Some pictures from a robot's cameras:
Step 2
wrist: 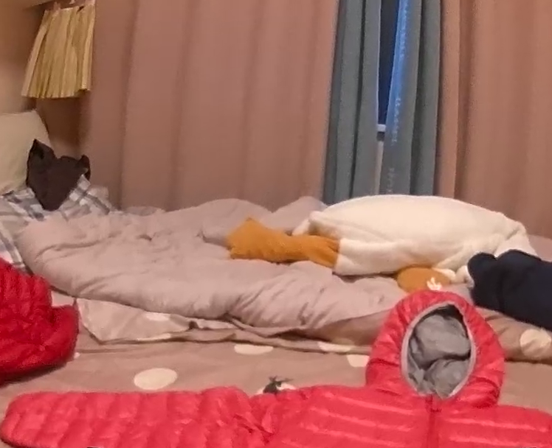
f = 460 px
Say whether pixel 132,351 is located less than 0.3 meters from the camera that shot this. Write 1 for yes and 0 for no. 0
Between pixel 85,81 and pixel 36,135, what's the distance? roughly 0.27 meters
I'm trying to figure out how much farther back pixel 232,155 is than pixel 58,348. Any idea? roughly 1.05 meters
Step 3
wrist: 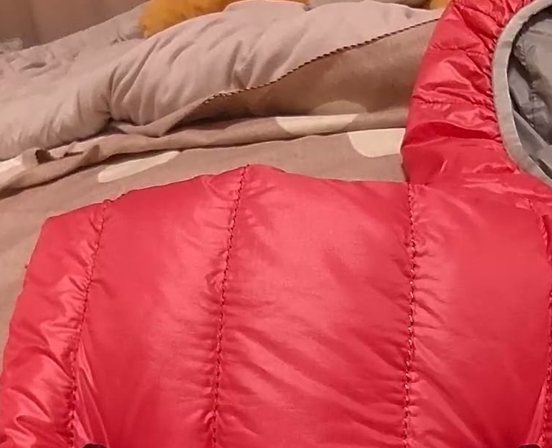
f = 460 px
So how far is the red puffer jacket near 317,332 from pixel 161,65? roughly 0.35 meters
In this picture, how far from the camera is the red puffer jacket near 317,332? roughly 0.10 meters
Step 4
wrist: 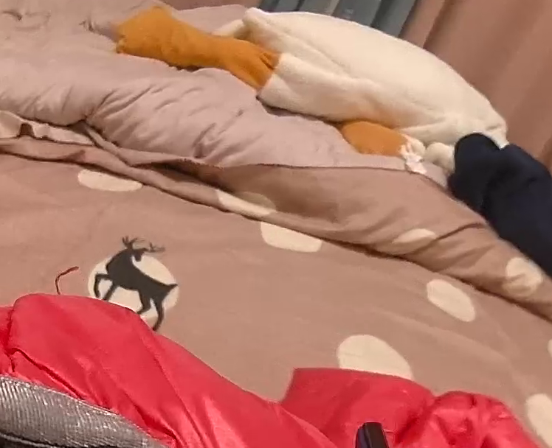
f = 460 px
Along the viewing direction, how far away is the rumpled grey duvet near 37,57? roughly 0.58 meters
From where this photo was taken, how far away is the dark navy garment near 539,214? roughly 0.57 meters
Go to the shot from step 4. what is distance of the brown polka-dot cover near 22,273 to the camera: roughly 0.29 meters
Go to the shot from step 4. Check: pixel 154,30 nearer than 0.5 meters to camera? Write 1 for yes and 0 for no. 0
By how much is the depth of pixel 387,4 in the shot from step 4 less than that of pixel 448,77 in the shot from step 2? 0.29 meters
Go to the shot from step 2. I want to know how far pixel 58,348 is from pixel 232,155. roughly 1.17 meters
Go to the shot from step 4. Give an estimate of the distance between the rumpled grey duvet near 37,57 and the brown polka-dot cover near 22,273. roughly 0.44 meters
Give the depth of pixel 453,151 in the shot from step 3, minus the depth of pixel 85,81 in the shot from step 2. -1.39 meters
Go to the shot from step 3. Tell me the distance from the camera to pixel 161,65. roughly 0.39 meters
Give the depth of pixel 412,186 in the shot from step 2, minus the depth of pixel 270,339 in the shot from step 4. 1.24 meters
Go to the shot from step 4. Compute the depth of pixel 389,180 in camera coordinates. roughly 0.51 meters
